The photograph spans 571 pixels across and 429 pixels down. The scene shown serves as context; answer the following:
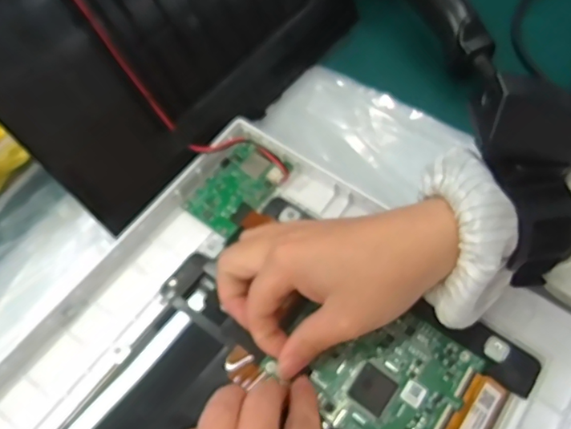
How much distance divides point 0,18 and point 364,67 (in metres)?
0.269

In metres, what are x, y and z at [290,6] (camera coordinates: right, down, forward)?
(0.004, -0.143, 0.352)

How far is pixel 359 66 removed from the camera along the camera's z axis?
0.428 meters

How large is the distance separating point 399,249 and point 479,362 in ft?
0.287

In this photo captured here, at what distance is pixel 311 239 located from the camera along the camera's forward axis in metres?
0.241

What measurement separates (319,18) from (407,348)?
0.773 feet

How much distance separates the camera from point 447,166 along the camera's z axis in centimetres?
24.0

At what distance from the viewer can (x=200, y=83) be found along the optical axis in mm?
326

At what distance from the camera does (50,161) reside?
27.7cm

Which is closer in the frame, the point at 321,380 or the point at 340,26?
the point at 321,380

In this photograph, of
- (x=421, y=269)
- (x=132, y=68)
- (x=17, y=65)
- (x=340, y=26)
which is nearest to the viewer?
(x=421, y=269)

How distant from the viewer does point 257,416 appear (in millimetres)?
222

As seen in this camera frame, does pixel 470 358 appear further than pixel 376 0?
No

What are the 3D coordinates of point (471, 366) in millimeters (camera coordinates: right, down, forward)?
(97, 79, 261)

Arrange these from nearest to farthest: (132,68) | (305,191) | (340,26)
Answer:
(132,68)
(305,191)
(340,26)

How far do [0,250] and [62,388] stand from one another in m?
0.097

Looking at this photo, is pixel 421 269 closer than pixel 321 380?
Yes

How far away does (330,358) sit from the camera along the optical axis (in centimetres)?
27.3

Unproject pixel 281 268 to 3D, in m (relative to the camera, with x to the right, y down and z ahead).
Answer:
(-0.001, 0.025, 0.244)

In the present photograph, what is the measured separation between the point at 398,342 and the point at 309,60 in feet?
0.706

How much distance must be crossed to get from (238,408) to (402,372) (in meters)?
0.089

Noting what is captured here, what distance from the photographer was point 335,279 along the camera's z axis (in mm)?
234

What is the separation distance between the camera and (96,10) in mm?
272
